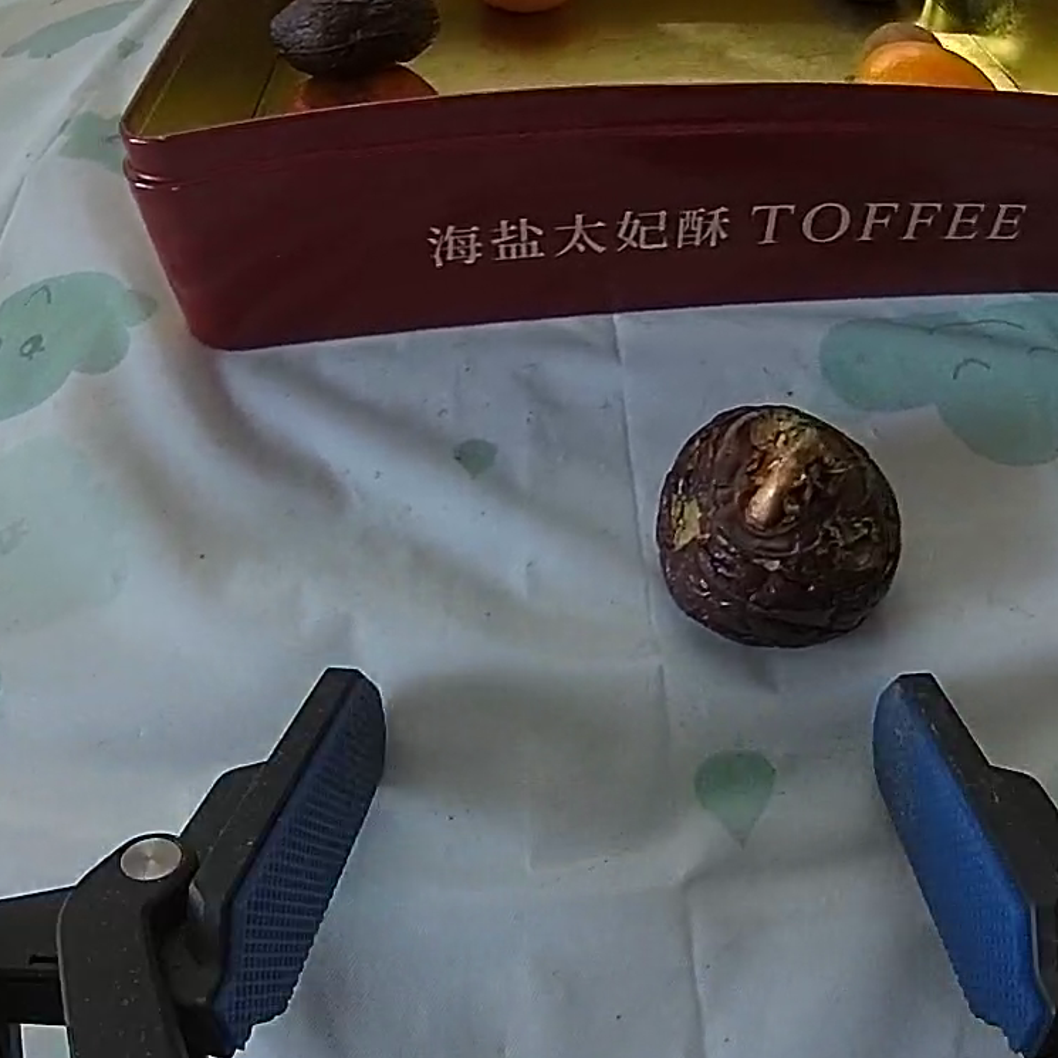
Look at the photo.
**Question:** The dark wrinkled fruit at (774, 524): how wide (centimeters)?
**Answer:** 4 centimeters

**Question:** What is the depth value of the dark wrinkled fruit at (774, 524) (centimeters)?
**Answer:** 12 centimeters

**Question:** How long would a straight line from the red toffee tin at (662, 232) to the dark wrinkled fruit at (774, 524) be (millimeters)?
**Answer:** 67 millimeters

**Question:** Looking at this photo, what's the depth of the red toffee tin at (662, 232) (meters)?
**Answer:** 0.16 meters

